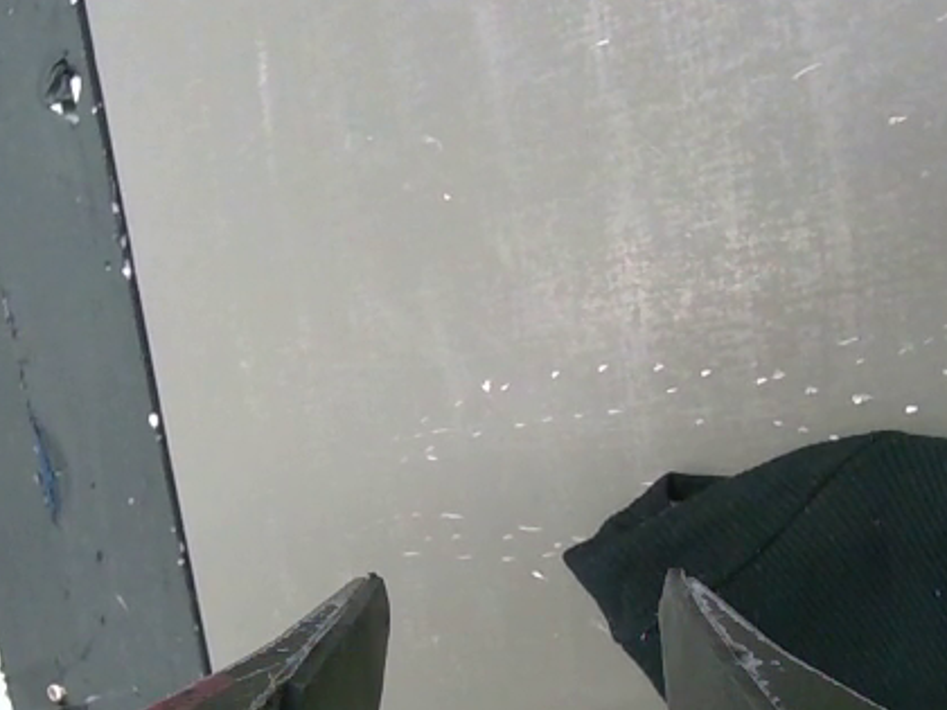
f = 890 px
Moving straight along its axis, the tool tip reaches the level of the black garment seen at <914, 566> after 3.2 cm.
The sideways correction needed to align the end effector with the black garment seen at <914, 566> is 8.7 cm to the right.
